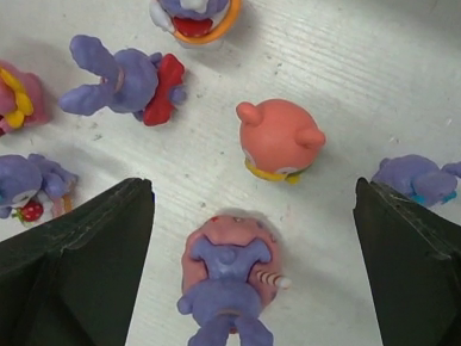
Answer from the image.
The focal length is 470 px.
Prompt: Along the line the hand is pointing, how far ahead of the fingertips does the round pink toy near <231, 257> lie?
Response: 2.0 centimeters

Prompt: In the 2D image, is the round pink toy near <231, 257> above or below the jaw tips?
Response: Below

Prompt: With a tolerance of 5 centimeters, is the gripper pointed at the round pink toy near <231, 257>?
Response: No

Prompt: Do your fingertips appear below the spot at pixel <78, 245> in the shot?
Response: No

